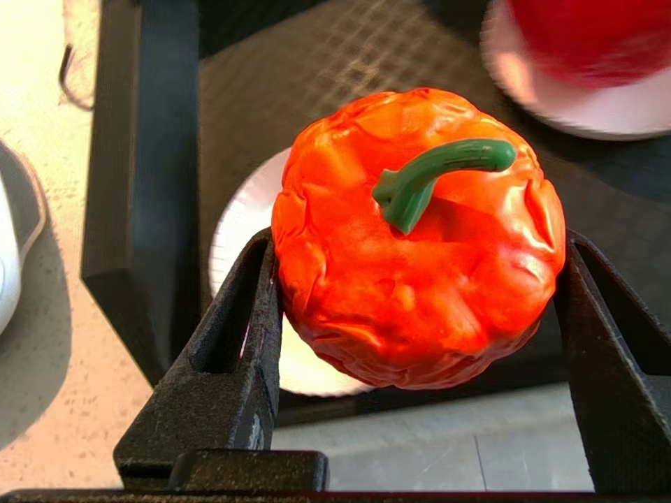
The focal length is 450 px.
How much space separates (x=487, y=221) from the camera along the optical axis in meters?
0.09

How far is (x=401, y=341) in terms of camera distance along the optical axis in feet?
0.29

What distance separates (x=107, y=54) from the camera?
245mm

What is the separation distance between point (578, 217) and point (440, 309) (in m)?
0.11

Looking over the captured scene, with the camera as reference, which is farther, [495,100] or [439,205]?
[495,100]

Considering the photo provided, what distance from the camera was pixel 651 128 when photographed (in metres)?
0.16

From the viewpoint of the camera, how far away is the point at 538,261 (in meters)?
0.09

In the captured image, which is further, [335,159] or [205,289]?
[205,289]

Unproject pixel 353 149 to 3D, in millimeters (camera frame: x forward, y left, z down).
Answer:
(100, -4, -22)

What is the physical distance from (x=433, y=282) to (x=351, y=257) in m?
0.02

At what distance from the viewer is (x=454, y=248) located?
9.0cm

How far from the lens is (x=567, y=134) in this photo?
0.17 m

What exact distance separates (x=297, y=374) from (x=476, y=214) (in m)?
0.11

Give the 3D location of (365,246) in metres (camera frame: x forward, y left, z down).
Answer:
(0.094, -0.007, -0.001)

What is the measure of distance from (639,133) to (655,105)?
14 mm

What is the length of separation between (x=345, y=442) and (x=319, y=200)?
114 millimetres

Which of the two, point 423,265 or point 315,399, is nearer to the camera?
point 423,265

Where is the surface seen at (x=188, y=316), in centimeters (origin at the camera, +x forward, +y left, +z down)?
(21.5, 6.7, 3.0)

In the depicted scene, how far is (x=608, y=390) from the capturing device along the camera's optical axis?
8.0 centimetres

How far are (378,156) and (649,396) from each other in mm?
68

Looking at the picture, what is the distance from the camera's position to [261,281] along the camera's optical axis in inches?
3.98
